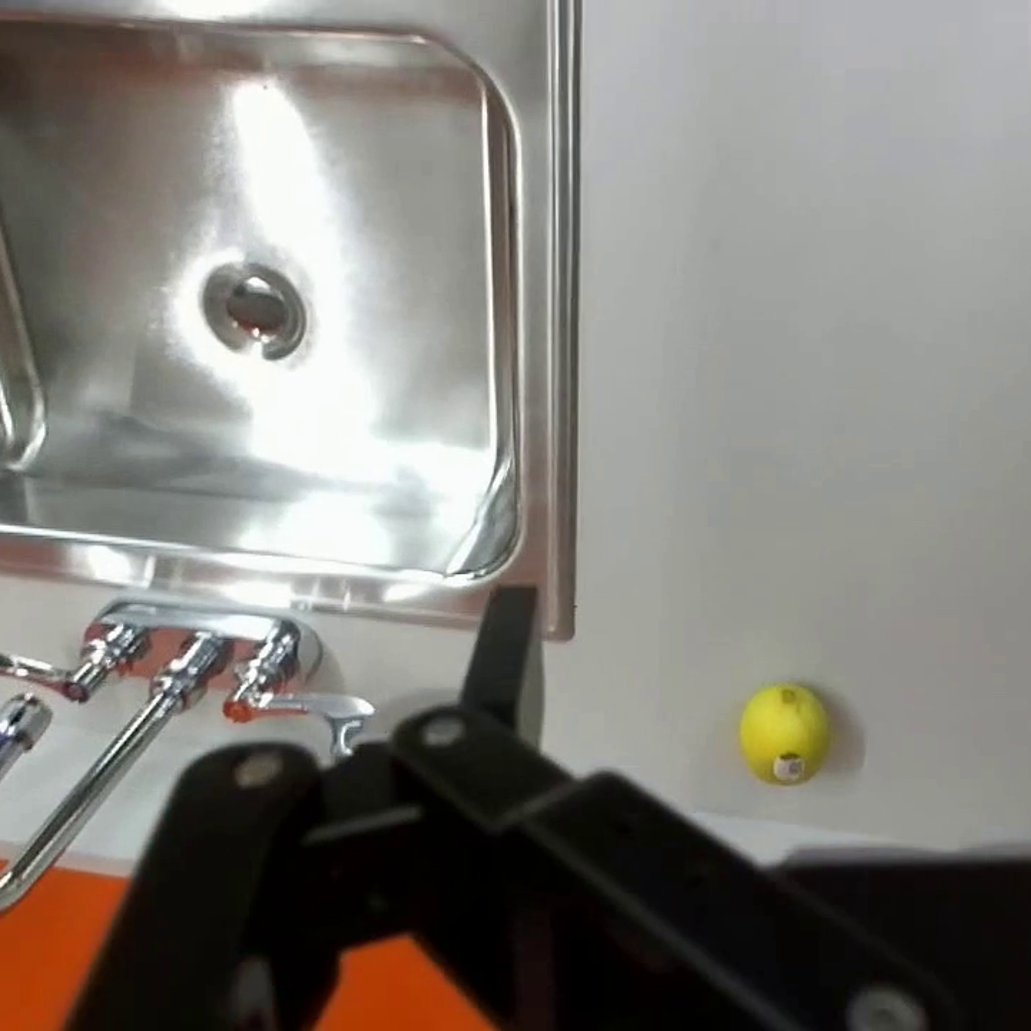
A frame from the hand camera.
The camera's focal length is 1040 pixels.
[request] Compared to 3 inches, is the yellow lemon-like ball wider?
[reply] no
